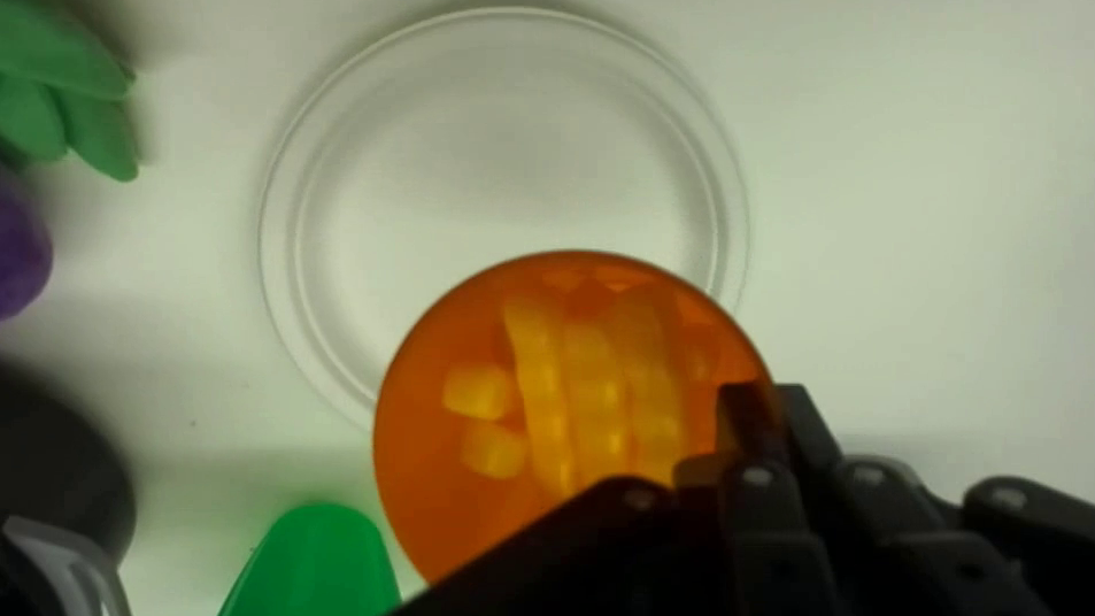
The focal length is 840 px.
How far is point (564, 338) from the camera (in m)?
0.173
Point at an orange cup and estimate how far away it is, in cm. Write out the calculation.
Pixel: (564, 364)
Edges: (374, 459), (728, 317)
Apparent span = √((728 − 374)² + (459 − 317)²) = 381 px
True span ≈ 8.0 cm
Distance = focal length × true span ÷ apparent span = 840 × 8.0 ÷ 381 = 17.6 cm
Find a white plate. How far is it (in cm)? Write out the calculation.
Pixel: (508, 137)
Edges: (262, 267), (715, 120)
Apparent span = √((715 − 262)² + (267 − 120)²) = 476 px
True span ≈ 16.8 cm
Distance = focal length × true span ÷ apparent span = 840 × 16.8 ÷ 476 = 29.6 cm
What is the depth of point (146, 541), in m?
0.352
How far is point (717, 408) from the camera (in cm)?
16.1
